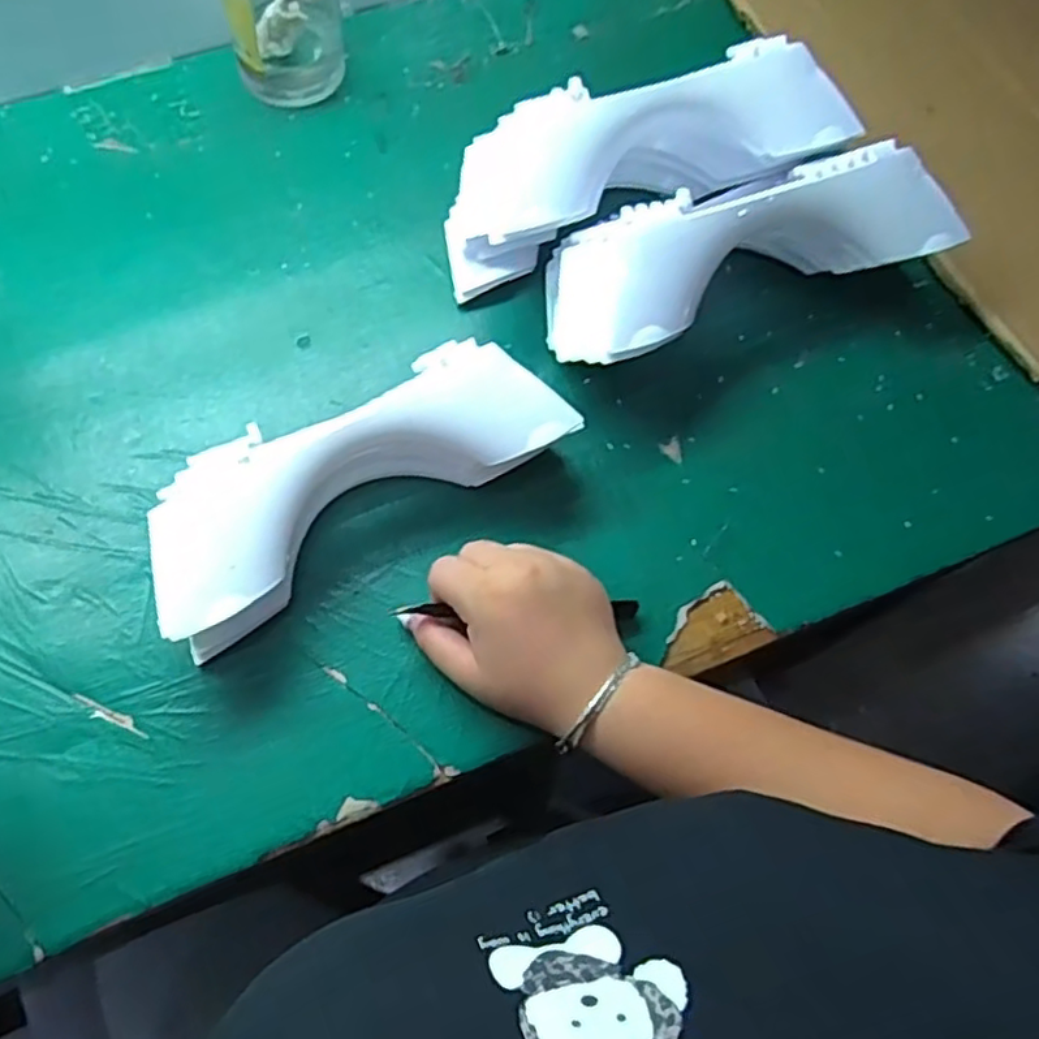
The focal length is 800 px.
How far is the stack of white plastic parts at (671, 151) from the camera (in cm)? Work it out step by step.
Edge pixels: (446, 244), (834, 82)
True size ≈ 28.5 cm
Apparent size = √((834 - 446)² + (244 - 82)²) = 420 px
Distance from the camera = focal length · true size / apparent size = 800 · 28.5 / 420 = 54.3 cm
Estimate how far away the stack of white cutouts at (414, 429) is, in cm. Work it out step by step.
Edge pixels: (161, 635), (555, 390)
True size ≈ 27.4 cm
Apparent size = √((555 - 161)² + (635 - 390)²) = 464 px
Distance from the camera = focal length · true size / apparent size = 800 · 27.4 / 464 = 47.2 cm
